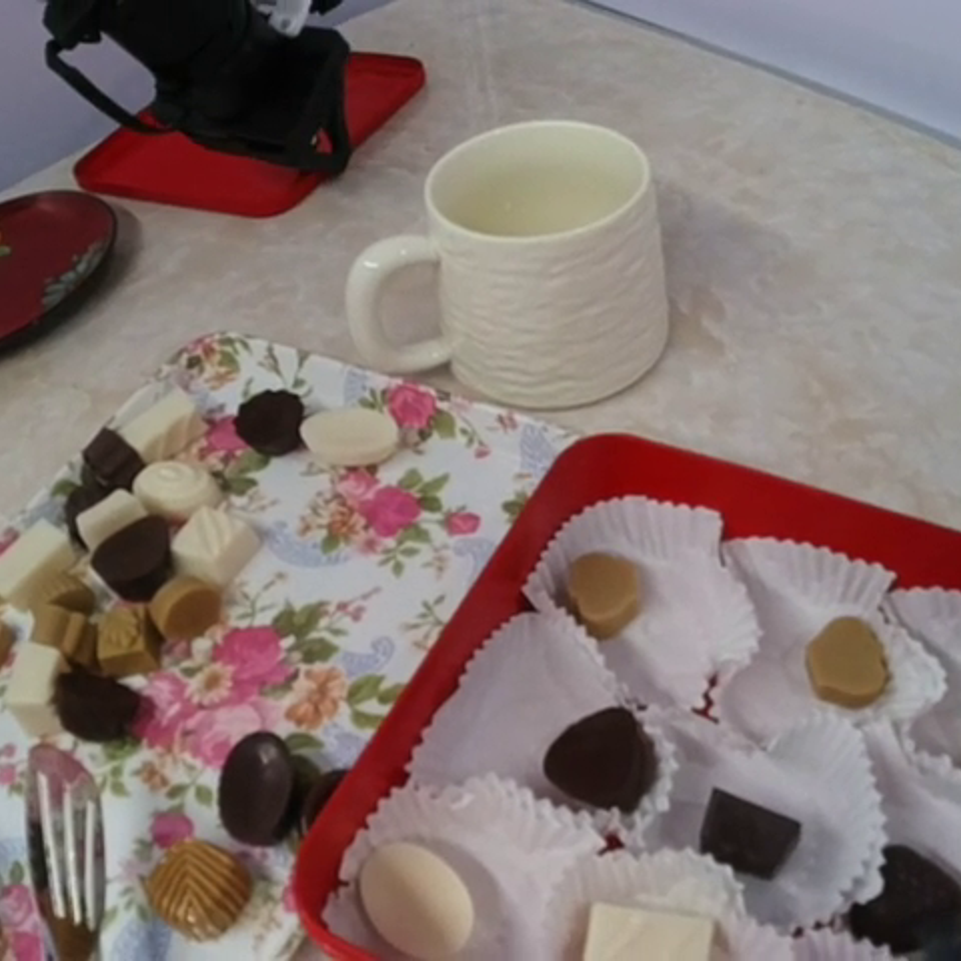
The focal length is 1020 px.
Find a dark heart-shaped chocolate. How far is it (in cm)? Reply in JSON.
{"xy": [601, 761], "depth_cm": 28.8}
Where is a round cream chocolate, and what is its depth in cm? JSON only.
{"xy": [415, 899], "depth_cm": 27.8}
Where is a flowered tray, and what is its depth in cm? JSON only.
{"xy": [371, 559], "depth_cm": 38.3}
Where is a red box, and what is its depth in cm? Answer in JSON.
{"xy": [761, 505], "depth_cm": 31.8}
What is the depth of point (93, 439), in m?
0.43
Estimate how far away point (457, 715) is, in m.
0.31
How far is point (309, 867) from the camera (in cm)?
26.1
